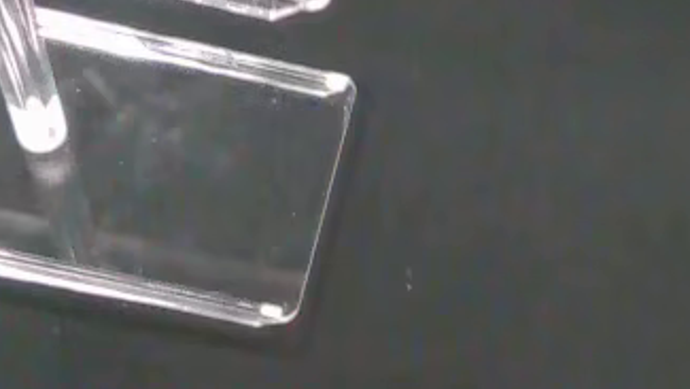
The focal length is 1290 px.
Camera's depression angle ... 65 degrees
